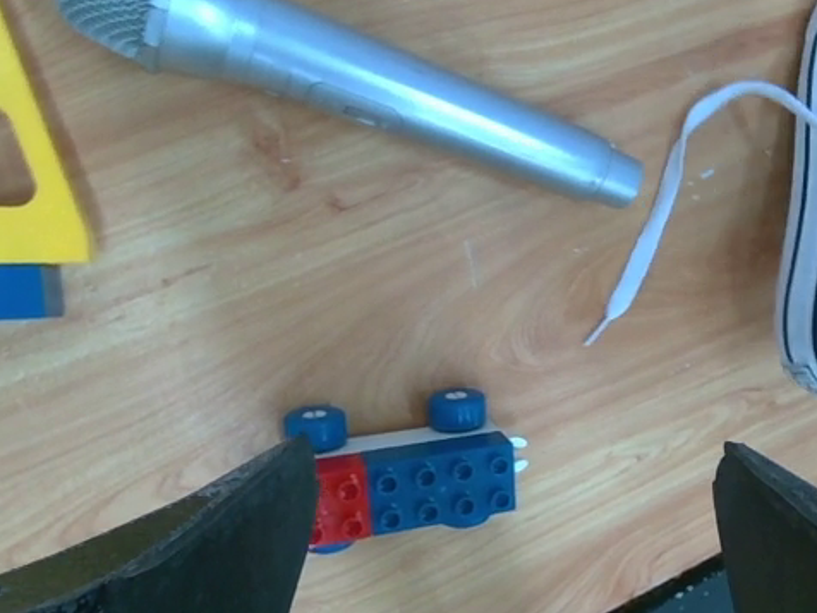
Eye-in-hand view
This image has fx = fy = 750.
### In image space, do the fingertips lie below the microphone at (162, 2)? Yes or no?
yes

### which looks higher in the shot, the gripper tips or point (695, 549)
the gripper tips

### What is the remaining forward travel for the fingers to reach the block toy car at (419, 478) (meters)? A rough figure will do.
0.08 m

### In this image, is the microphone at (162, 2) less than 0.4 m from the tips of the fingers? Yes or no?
yes

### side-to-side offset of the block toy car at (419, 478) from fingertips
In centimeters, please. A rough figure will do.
4 cm to the left

